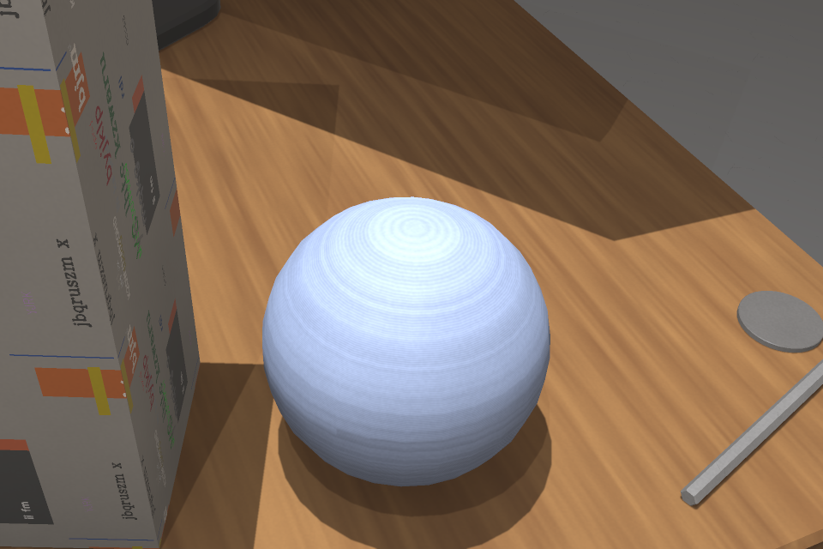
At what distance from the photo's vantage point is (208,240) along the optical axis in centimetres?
29.3

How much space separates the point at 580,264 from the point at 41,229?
0.605ft

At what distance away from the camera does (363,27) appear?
41.1cm

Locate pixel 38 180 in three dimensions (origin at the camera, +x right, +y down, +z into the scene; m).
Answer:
(-0.057, -0.014, 0.143)

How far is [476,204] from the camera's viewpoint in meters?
0.316

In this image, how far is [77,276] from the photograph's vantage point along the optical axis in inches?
6.12

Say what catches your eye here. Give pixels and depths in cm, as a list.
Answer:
- ball (405, 341): 18.4 cm

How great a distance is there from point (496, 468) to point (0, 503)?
0.114 metres

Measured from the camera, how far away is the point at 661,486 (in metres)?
0.230

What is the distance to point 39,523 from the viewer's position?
20.1cm

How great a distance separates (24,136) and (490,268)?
0.312ft

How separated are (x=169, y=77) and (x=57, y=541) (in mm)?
214

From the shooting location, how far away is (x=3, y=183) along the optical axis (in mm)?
143

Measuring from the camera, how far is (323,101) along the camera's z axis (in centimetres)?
36.1

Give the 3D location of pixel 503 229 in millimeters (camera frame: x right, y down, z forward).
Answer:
(30, -15, 306)

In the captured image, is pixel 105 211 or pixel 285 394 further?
pixel 285 394

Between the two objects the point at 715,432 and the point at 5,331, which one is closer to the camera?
the point at 5,331

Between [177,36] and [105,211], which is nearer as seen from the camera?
[105,211]
